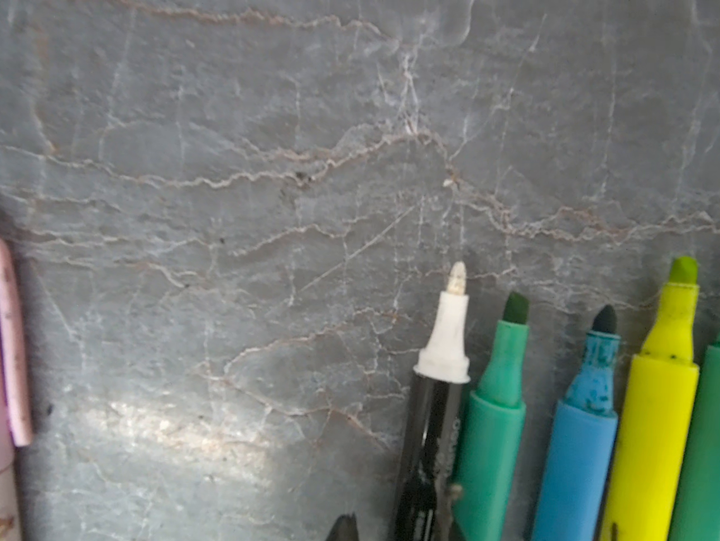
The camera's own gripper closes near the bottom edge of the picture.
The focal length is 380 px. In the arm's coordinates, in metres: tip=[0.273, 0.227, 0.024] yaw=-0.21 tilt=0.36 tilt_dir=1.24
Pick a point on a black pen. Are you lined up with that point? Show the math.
Black pen: at (430, 442)
Where the gripper would land: (386, 503)
Gap right in the image ~ 0.011 m
Gap up in the image ~ 0.023 m
Image right, in the arm's axes = (cos(yaw), sin(yaw)) = (cos(-0.21), sin(-0.21)) = (0.978, -0.208)
Image up, in the arm's axes = (-sin(yaw), cos(yaw)) = (0.208, 0.978)
Move = gap right * image right + gap up * image up = 0.011 * (0.978, -0.208) + 0.023 * (0.208, 0.978) = (0.016, 0.020) m
Target = tip + move = (0.273, 0.227) + (0.016, 0.020) = (0.289, 0.247) m
Length of the move = sqrt(0.016**2 + 0.020**2) = 0.026 m
Lined up (within 0.02 m)? 0.026 >= 0.02, so no
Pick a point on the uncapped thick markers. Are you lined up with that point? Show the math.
Uncapped thick markers: at (656, 464)
Where the gripper would land: (386, 503)
Gap right in the image ~ 0.070 m
Gap up in the image ~ 0.015 m
Image right, in the arm's axes = (cos(yaw), sin(yaw)) = (cos(-0.21), sin(-0.21)) = (0.978, -0.208)
Image up, in the arm's axes = (-sin(yaw), cos(yaw)) = (0.208, 0.978)
Move = gap right * image right + gap up * image up = 0.070 * (0.978, -0.208) + 0.015 * (0.208, 0.978) = (0.072, 0.000) m
Target = tip + move = (0.273, 0.227) + (0.072, 0.000) = (0.345, 0.227) m
Length of the move = sqrt(0.072**2 + 0.000**2) = 0.072 m
Lined up (within 0.02 m)? 0.072 >= 0.02, so no
